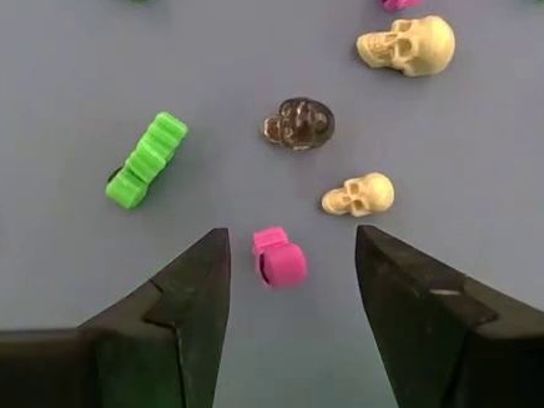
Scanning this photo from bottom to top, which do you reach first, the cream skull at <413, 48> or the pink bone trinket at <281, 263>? The pink bone trinket.
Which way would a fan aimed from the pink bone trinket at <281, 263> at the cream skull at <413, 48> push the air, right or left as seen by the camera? Right.
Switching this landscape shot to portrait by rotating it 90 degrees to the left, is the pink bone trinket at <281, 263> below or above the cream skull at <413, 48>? Below.
